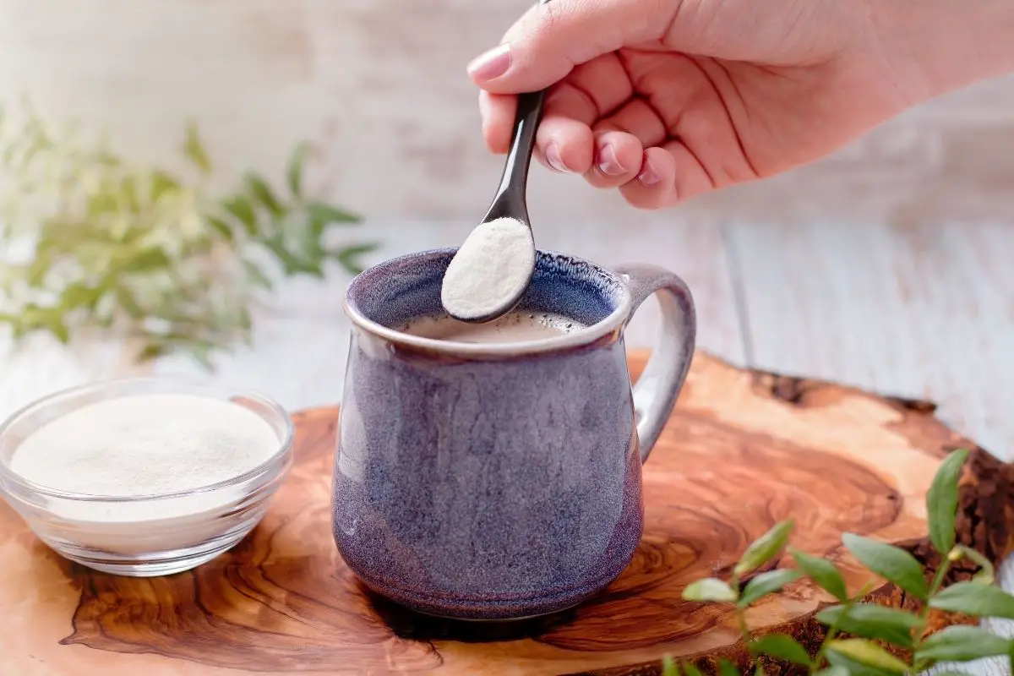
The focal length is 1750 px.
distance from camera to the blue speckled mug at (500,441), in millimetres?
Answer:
471 millimetres.
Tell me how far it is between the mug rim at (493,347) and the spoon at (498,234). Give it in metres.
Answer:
0.070 metres.
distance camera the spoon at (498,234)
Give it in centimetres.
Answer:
52.3 centimetres.
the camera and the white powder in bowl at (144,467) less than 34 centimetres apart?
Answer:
No.
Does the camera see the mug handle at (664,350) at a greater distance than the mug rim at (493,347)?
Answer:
Yes.
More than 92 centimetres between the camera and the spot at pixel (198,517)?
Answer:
No.
